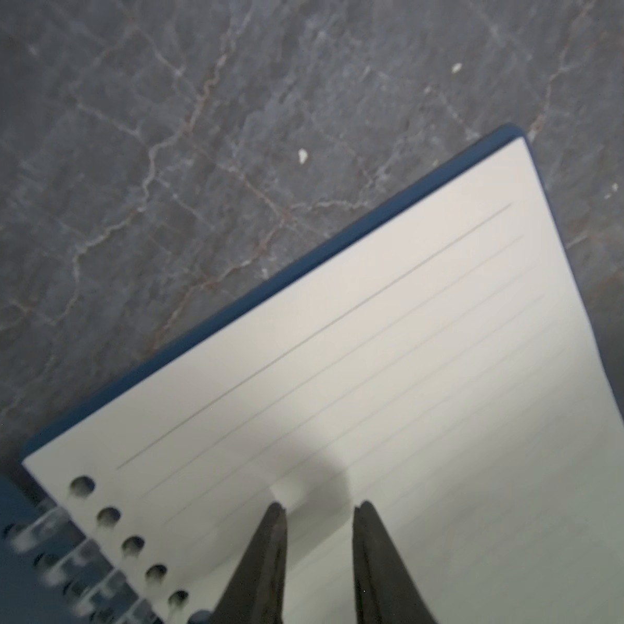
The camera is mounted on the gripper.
* **gap fingertips the lined page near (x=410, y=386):** 41 mm
